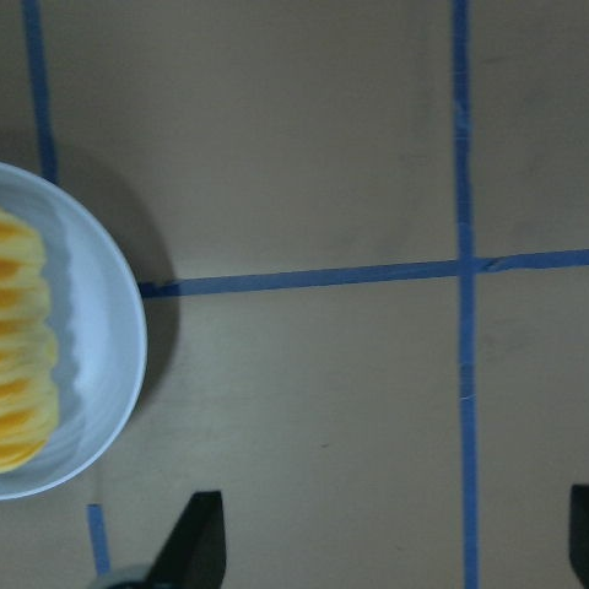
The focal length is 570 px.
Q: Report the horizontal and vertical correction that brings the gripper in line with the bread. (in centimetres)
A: 20.5 to the left / 1.7 up
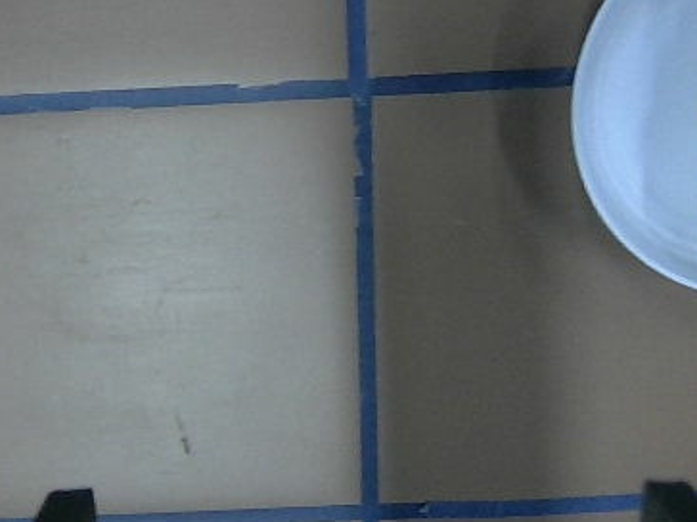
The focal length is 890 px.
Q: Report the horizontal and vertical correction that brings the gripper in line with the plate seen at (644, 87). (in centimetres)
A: 17.5 to the right / 7.6 up
